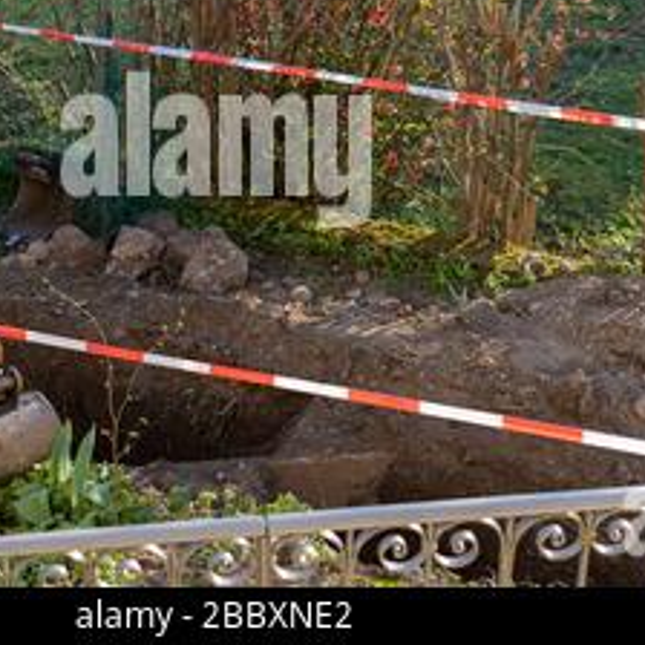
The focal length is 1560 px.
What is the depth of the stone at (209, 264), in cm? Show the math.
Endpoints: (179, 273), (249, 273)
Real span ≈ 30.9 cm
Apparent span = 249 - 179 = 70 px
Distance = focal length × real span / apparent span = 1560 × 30.9 / 70 = 688.6 cm
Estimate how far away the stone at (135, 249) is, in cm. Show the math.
Endpoints: (145, 227), (125, 279)
Real span ≈ 25.0 cm
Apparent span = √((145 - 125)² + (279 - 227)²) = 56 px
Distance = focal length × real span / apparent span = 1560 × 25.0 / 56 = 696.4 cm
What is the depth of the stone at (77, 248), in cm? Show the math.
Endpoints: (49, 250), (106, 250)
Real span ≈ 26.5 cm
Apparent span = 106 - 49 = 57 px
Distance = focal length × real span / apparent span = 1560 × 26.5 / 57 = 725.3 cm
